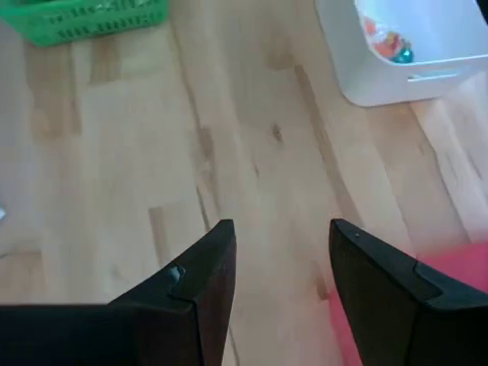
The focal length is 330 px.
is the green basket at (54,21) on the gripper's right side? nope
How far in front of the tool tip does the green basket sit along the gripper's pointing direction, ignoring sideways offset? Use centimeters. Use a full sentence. The axial distance from the jaws to the green basket is 21.7 centimeters.
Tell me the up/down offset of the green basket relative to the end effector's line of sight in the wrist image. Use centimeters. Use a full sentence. On the wrist cam picture, the green basket is away from where the fingers aim, vertically, by 8.4 centimeters up.
